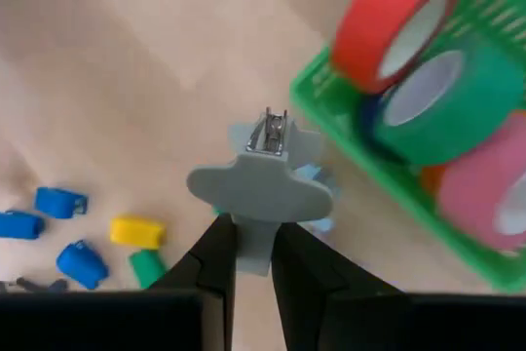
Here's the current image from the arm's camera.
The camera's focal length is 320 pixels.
> To keep the blue stapler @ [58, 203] in view, which half of the photo should you cover, the left or right?
A. left
B. right
B. right
> Would the left arm have the shorter reach to the small green basket @ [498, 19], if arms stood at the photo's left and right edges?
A. no
B. yes
A. no
> Of left or right, which half of the picture lacks the blue stapler?
A. left
B. right
B. right
> Which side of the frame should the arm head for if it wants to touch the small green basket @ [498, 19]: right or left?
A. right
B. left
A. right
